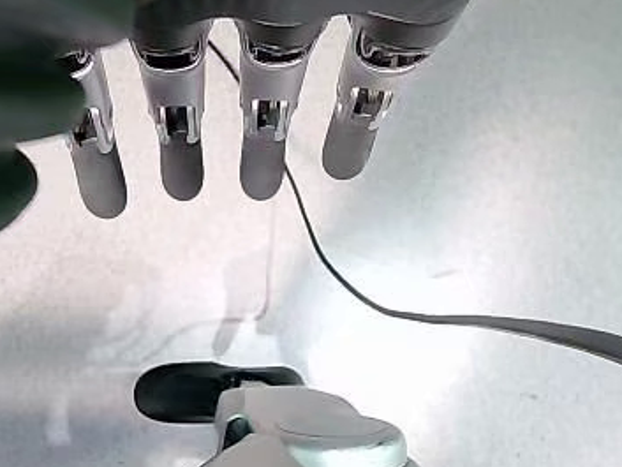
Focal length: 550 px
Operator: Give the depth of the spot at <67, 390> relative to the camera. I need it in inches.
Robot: Somewhere near 23.0in.
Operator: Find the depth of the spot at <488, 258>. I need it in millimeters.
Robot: The spot at <488, 258> sits about 688mm away.
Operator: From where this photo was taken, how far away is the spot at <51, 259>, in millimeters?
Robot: 599mm, roughly.
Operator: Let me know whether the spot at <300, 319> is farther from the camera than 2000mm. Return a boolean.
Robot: False
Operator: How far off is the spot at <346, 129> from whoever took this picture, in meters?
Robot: It's about 0.179m away.
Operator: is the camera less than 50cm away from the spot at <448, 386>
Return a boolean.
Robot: False
